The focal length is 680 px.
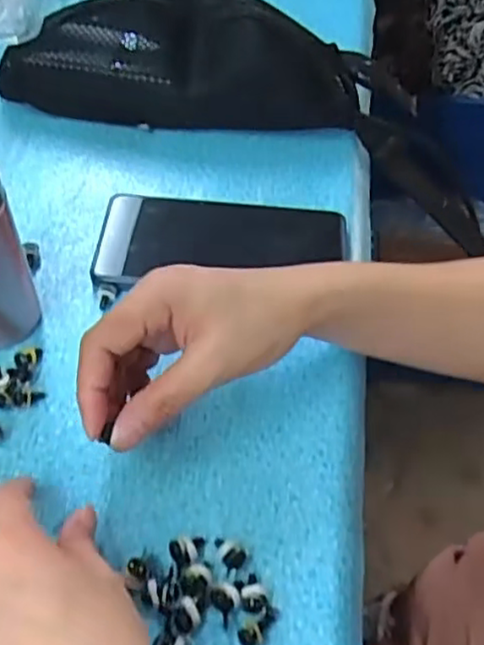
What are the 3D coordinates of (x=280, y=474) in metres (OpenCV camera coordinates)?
(0.021, 0.082, 0.379)

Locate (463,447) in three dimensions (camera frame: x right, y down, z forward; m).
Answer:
(0.372, 0.208, 1.173)

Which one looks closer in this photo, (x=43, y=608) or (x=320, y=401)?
(x=43, y=608)

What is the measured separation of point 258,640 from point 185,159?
33.8 cm

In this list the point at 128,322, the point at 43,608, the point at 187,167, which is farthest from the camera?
the point at 187,167

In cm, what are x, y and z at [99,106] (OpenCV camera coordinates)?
(-11.4, -17.2, 52.5)

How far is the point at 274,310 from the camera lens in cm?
33.8

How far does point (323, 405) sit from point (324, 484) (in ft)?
0.154

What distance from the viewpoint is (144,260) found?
0.445 meters

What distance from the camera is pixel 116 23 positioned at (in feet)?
1.678

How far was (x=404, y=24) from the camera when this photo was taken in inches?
54.09

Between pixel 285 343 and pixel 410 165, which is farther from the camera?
pixel 410 165

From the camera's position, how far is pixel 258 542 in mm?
357

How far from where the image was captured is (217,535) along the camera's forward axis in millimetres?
358

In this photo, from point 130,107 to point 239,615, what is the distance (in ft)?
1.208

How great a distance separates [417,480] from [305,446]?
2.732 feet

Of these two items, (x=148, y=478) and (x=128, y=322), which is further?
(x=148, y=478)

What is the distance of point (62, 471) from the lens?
37.3cm

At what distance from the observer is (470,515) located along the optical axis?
45.34 inches

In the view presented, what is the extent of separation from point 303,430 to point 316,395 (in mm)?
24

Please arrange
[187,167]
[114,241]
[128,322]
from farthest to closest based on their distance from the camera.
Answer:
1. [187,167]
2. [114,241]
3. [128,322]

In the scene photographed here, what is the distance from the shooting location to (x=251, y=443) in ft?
1.278

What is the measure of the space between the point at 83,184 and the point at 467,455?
2.940 ft
